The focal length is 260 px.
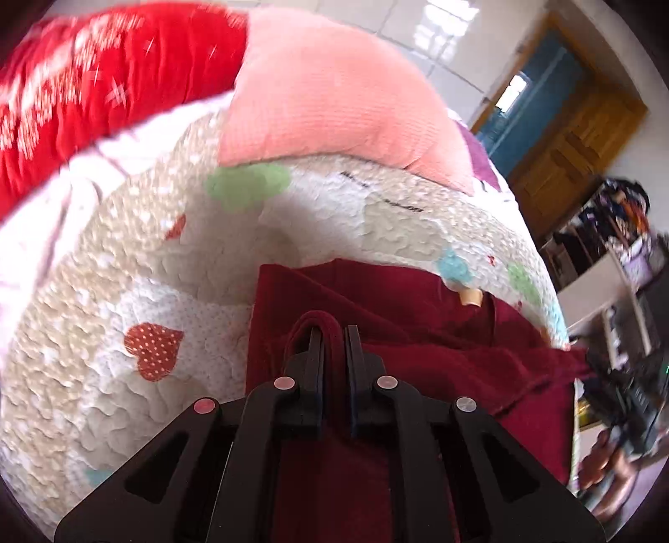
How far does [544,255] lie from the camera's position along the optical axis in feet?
5.492

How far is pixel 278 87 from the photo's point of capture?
0.713 ft

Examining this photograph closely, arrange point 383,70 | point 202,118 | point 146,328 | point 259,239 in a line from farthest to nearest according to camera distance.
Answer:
point 202,118 → point 383,70 → point 259,239 → point 146,328

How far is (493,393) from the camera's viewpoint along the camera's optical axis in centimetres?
18.0

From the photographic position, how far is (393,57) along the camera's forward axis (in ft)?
0.915

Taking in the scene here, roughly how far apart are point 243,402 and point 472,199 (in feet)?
1.646

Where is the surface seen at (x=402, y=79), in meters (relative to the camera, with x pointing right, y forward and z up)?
(0.096, 0.266, 0.262)

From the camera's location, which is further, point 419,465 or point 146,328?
point 146,328

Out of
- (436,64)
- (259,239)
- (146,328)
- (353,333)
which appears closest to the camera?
(353,333)

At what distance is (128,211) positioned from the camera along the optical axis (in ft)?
0.613

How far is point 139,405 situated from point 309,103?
30.4 centimetres

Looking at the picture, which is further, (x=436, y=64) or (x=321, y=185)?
(x=436, y=64)

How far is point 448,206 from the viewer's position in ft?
1.195

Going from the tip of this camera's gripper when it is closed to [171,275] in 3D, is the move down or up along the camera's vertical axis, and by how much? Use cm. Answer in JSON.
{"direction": "up", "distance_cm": 3.4}

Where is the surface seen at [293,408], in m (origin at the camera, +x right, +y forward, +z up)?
(-0.012, 0.072, -0.042)

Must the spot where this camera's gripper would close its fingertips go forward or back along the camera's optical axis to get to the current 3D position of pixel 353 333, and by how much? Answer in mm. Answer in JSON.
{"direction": "back", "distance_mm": 20}

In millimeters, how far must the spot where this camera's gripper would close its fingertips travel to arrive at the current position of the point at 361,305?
82

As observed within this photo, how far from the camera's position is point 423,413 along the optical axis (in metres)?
0.065

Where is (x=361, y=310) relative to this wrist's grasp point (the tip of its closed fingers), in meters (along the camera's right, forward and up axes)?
(0.024, 0.065, 0.007)

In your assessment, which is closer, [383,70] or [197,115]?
[383,70]

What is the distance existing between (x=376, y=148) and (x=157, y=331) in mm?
316

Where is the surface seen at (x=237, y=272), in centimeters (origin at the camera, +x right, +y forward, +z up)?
(-7.5, 19.8, 0.1)

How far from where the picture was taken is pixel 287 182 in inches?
10.34

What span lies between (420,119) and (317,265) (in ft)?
0.809

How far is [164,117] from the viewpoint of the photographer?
0.288 m

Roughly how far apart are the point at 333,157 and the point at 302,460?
32.6 centimetres

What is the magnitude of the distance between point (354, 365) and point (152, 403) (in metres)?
0.138
